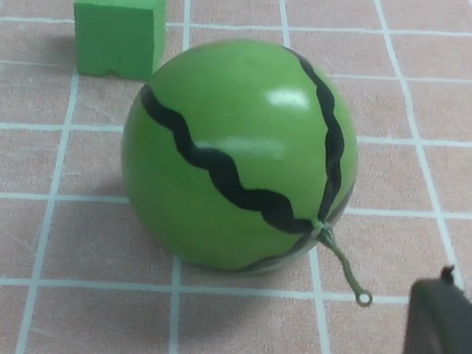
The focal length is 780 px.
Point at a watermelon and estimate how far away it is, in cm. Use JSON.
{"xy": [239, 154], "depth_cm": 22.2}
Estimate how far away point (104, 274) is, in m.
0.275
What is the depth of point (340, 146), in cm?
23.3
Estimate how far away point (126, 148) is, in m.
0.253
